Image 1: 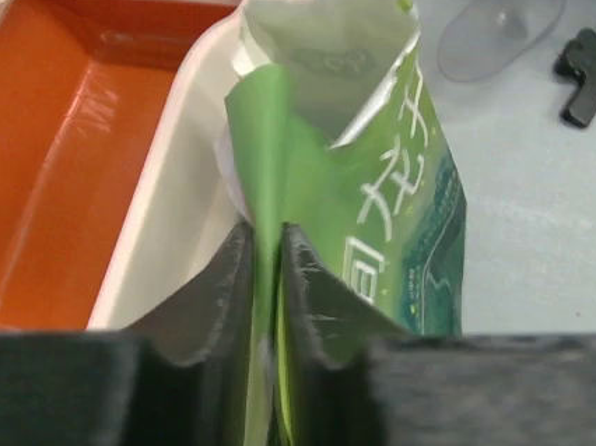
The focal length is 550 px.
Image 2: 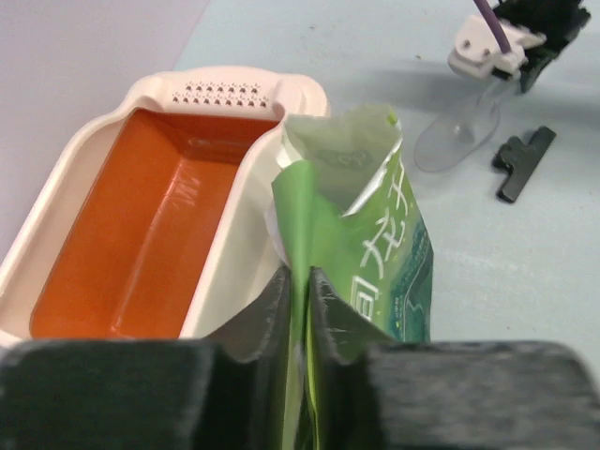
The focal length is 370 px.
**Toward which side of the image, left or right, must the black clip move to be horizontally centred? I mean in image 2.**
left

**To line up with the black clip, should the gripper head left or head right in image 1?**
right

